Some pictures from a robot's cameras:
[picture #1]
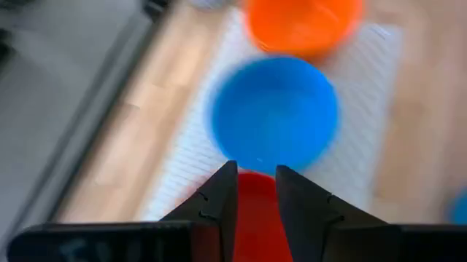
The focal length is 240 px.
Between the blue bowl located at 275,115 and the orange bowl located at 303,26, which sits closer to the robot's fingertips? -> blue bowl
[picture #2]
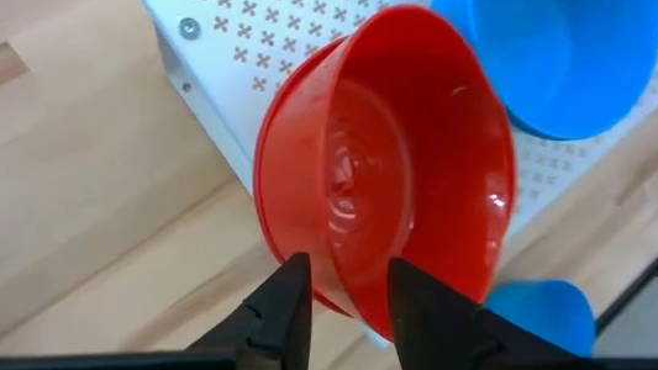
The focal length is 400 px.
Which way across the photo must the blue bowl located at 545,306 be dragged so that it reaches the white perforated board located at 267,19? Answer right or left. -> left
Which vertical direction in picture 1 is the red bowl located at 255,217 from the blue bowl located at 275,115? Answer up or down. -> down
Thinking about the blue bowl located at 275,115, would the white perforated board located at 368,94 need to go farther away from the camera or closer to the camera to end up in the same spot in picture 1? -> closer
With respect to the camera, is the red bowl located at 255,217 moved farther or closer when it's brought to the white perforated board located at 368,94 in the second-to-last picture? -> farther
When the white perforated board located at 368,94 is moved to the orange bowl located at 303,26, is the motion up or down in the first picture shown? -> up
